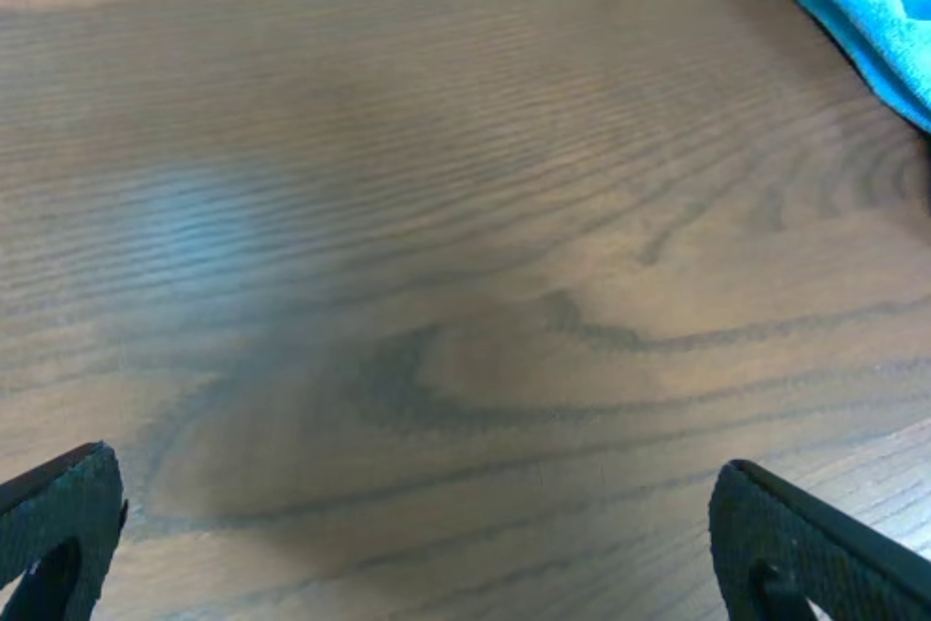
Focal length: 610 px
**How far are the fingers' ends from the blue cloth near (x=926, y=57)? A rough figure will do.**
38 cm

